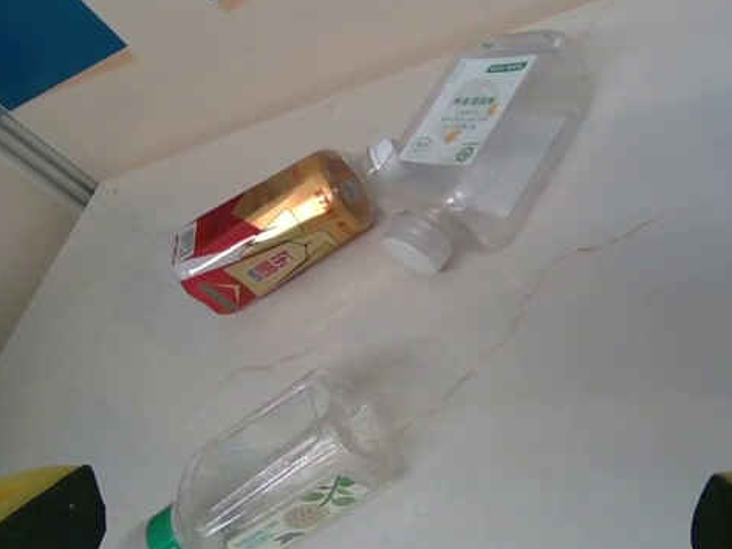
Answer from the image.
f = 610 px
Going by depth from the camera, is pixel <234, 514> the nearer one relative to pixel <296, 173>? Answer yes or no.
yes
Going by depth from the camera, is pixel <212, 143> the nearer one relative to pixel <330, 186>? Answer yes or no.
no
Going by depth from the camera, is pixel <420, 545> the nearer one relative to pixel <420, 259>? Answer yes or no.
yes
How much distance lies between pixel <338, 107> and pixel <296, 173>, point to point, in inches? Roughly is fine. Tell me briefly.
I'd say 7 inches.
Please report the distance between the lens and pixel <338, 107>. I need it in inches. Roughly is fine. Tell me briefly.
I'd say 23 inches.
